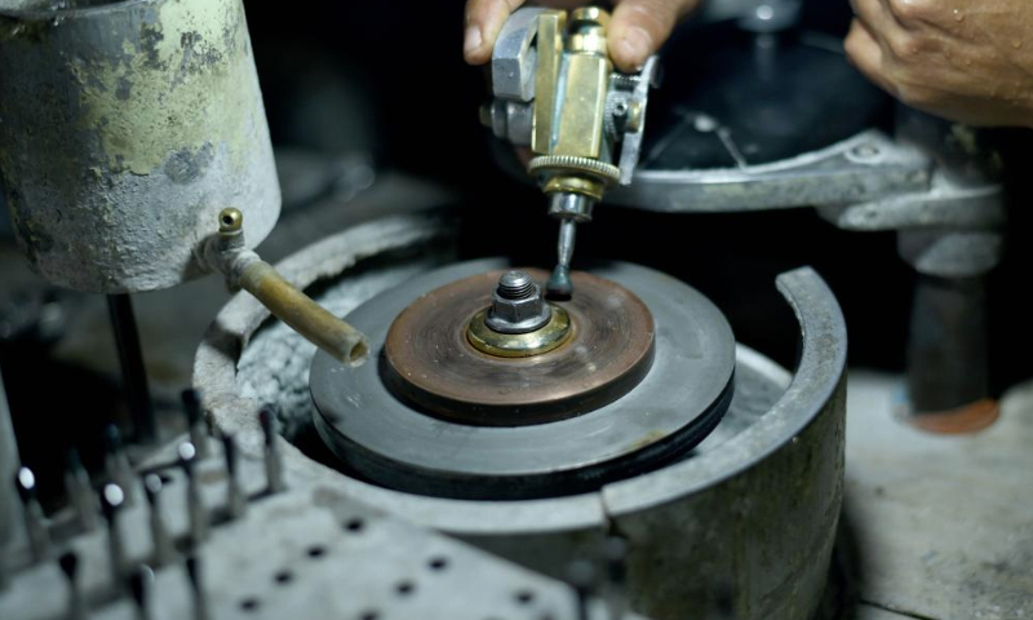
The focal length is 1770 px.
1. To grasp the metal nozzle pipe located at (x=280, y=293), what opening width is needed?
1.3 cm.
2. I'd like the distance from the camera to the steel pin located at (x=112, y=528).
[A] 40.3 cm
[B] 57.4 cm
B
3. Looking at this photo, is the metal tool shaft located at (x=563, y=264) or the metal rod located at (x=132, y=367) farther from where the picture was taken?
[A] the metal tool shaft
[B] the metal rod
B
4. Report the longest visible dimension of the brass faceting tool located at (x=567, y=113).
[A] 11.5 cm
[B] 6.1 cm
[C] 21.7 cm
A
